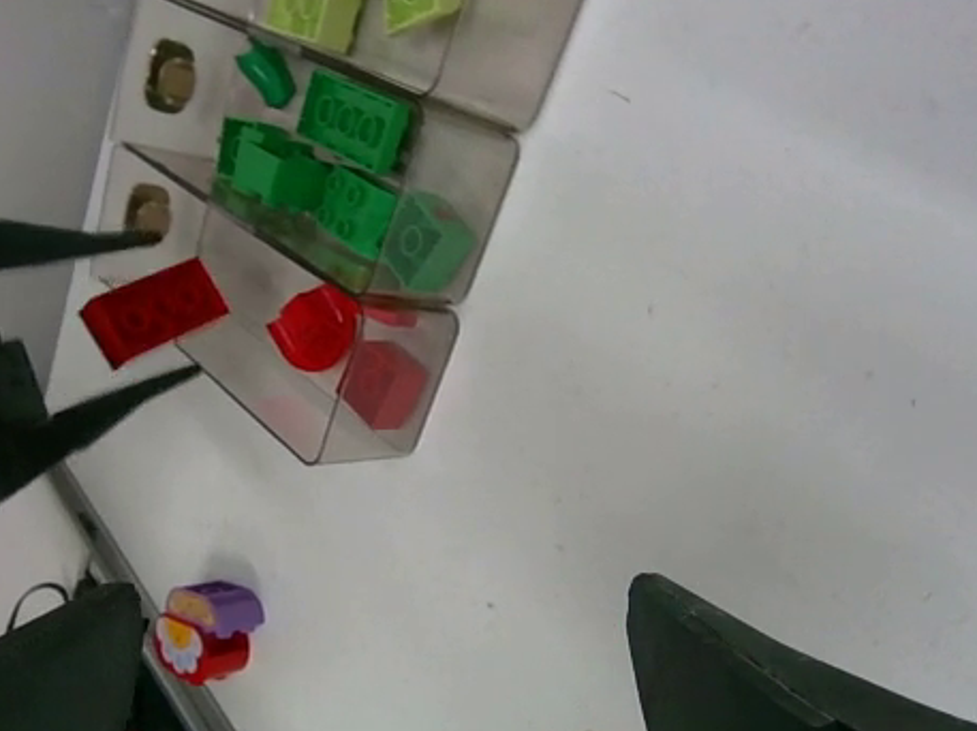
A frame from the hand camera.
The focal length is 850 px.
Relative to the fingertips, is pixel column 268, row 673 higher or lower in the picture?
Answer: lower
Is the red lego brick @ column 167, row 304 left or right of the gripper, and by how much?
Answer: left by 10.9 centimetres
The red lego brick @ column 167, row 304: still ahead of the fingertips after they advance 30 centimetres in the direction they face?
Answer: no
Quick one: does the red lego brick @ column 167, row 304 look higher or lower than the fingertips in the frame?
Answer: higher
